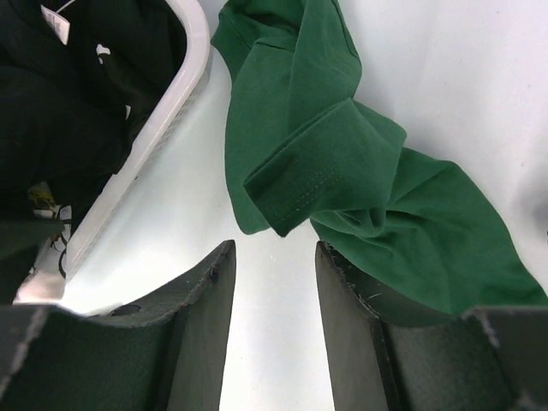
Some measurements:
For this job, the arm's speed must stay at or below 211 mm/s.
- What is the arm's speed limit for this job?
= 211 mm/s
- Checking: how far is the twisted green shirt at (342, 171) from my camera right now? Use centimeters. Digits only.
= 14.1
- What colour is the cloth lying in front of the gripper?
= The cloth is dark green.
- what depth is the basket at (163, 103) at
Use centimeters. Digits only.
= 21.4
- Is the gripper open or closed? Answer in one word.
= Open
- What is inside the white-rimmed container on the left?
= Dark fabric items
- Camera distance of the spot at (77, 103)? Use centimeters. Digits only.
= 19.5
